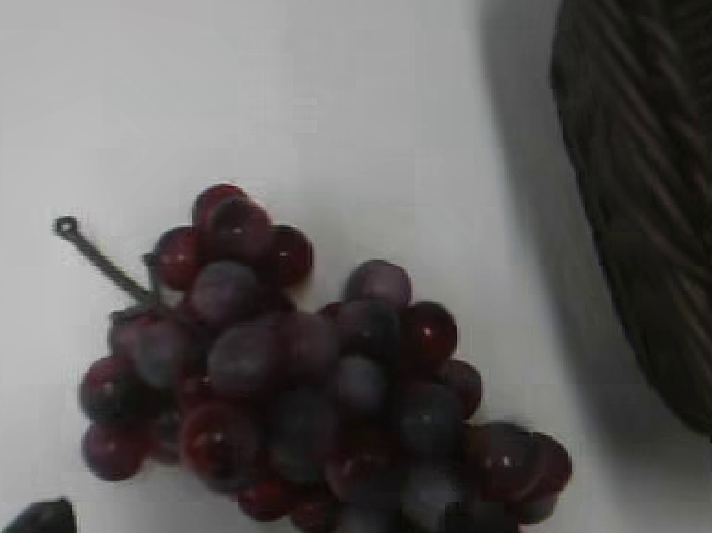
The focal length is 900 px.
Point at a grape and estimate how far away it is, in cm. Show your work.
Location: (113, 450)
Endpoints: (81, 450), (145, 457)
Apparent span = √((145 - 81)² + (457 - 450)²) = 64 px
Actual span ≈ 1.6 cm
Distance from the camera = focal length × actual span / apparent span = 900 × 1.6 / 64 = 22.5 cm
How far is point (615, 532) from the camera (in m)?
0.239
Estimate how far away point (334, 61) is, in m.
0.234
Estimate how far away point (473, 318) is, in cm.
23.8
